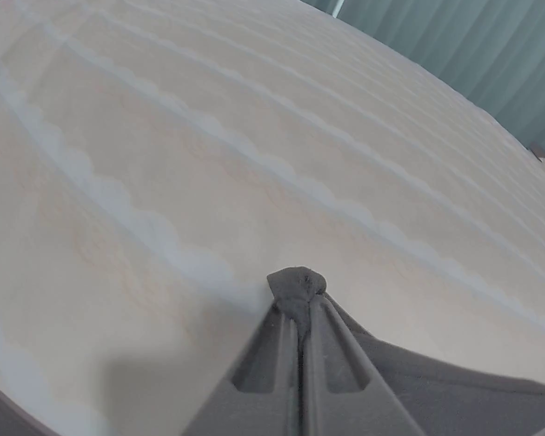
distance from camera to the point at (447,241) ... 15.8 cm
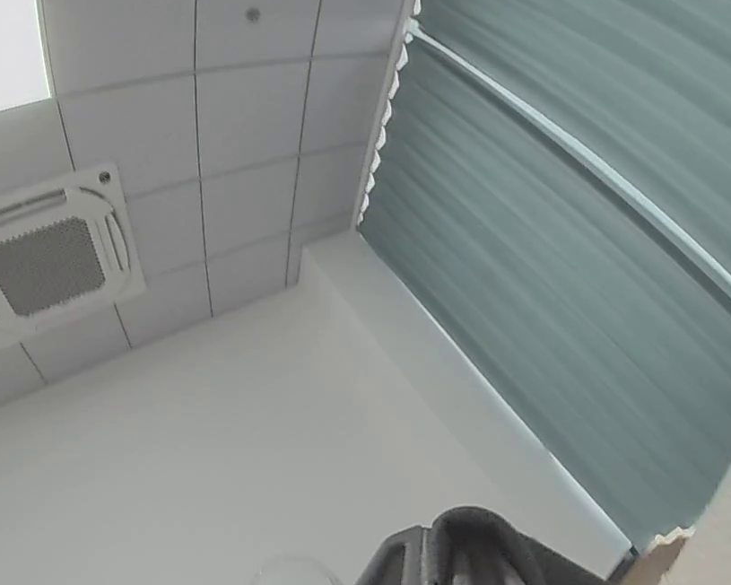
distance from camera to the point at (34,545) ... 212.0 cm
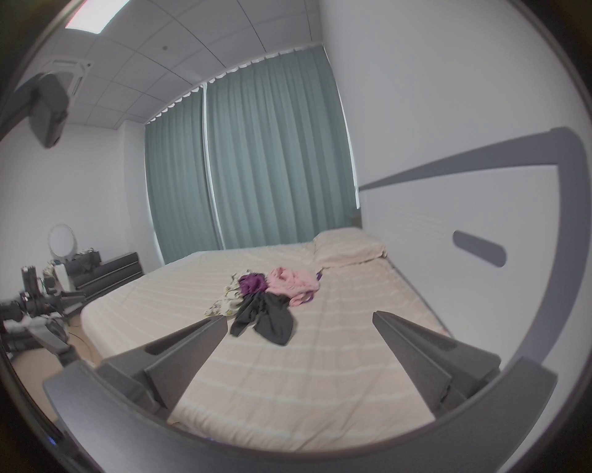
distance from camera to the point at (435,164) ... 31.3 cm
